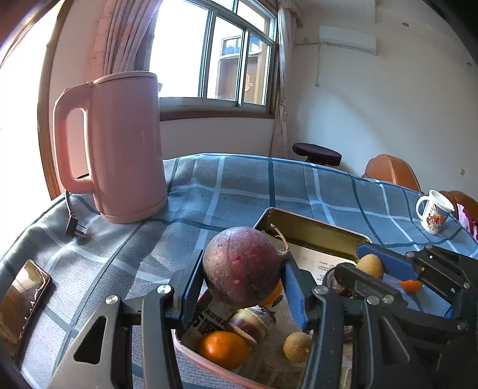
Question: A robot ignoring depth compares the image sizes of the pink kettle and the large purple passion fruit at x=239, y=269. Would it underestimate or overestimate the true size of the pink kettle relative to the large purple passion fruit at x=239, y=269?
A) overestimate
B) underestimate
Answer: B

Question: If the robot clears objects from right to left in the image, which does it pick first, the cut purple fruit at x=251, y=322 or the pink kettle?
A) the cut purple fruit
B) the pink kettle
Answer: A

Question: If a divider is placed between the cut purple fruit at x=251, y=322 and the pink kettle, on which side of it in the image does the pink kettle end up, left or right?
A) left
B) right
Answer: A

